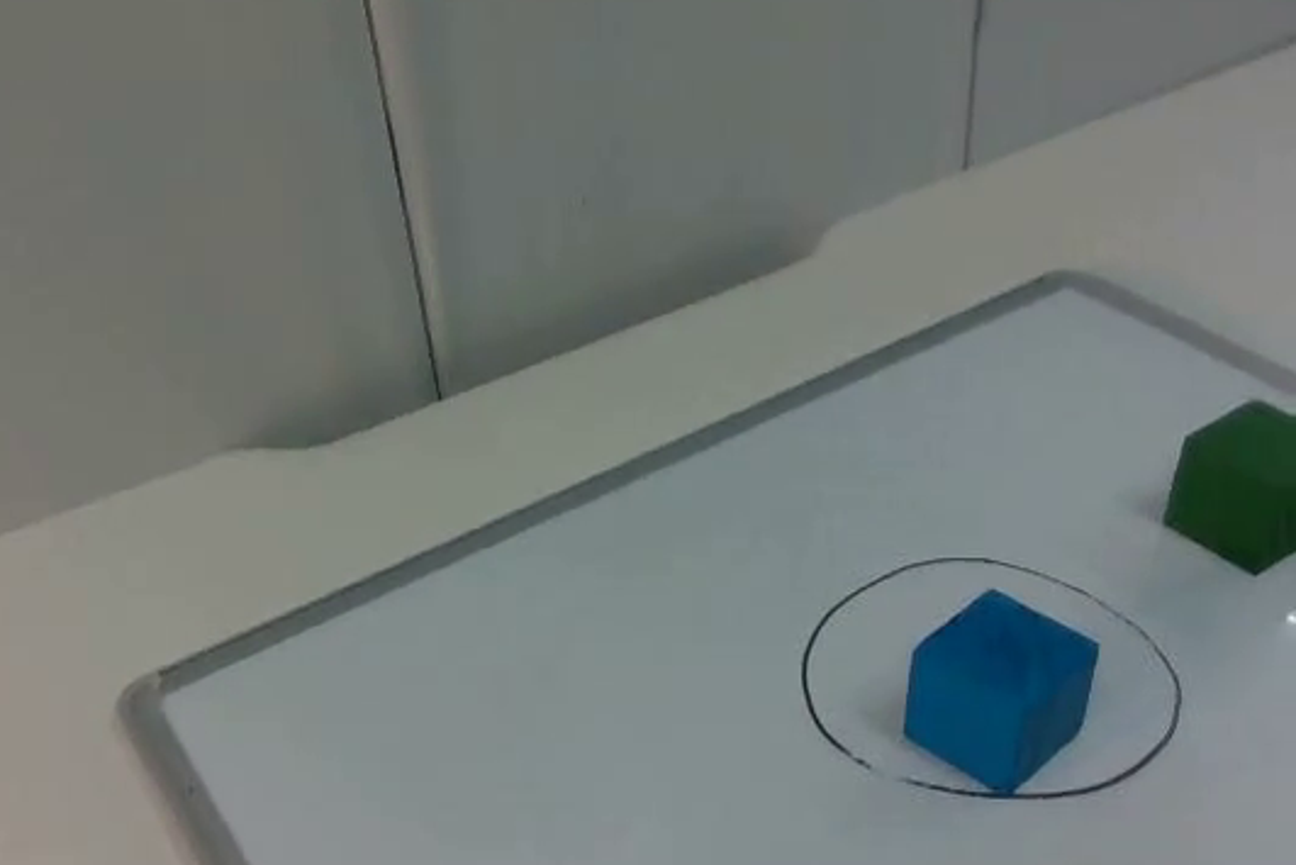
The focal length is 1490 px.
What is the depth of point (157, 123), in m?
0.727
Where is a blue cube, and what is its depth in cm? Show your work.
Pixel: (1000, 676)
Endpoints: (915, 649), (1078, 733)
Apparent size = √((1078 - 915)² + (733 - 649)²) = 183 px
Physical size ≈ 7.4 cm
Distance from the camera = focal length · physical size / apparent size = 1490 · 7.4 / 183 = 60.3 cm
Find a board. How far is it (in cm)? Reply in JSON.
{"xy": [573, 829], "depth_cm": 58.8}
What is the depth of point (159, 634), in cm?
71.7
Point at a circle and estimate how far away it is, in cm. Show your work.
Pixel: (861, 646)
Endpoints: (802, 677), (1177, 677)
Apparent size = 1177 - 802 = 375 px
Physical size ≈ 15.0 cm
Distance from the camera = focal length · physical size / apparent size = 1490 · 15.0 / 375 = 59.6 cm
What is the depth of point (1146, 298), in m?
0.849
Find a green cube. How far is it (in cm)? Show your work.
Pixel: (1233, 488)
Endpoints: (1230, 415), (1230, 561)
Apparent size = 561 - 415 = 146 px
Physical size ≈ 6.4 cm
Distance from the camera = focal length · physical size / apparent size = 1490 · 6.4 / 146 = 65.3 cm
